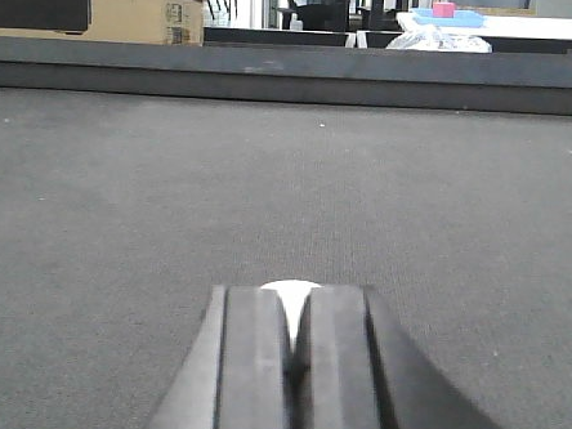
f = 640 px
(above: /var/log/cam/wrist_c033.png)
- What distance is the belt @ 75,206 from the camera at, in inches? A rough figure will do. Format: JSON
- {"answer_in": 22}
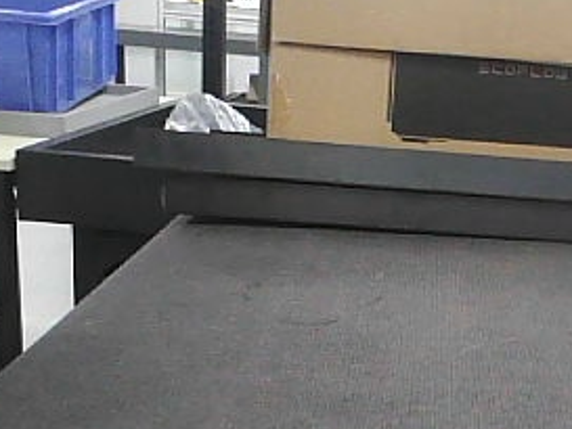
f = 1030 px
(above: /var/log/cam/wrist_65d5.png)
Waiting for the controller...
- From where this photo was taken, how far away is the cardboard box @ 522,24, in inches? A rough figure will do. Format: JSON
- {"answer_in": 36}
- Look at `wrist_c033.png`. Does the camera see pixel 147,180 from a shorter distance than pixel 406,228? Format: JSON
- {"answer": false}
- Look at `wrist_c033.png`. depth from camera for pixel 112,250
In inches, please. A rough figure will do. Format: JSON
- {"answer_in": 19}
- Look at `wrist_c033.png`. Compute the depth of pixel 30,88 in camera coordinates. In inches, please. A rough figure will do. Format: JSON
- {"answer_in": 37}
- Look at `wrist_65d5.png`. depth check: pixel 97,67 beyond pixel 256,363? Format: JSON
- {"answer": true}
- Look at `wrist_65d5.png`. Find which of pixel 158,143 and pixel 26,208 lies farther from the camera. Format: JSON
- {"answer": "pixel 26,208"}
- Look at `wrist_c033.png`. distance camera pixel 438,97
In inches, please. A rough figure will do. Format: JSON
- {"answer_in": 35}
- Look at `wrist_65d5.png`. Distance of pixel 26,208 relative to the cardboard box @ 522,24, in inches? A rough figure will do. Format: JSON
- {"answer_in": 28}
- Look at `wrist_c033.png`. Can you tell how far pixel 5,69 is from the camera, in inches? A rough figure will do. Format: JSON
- {"answer_in": 37}
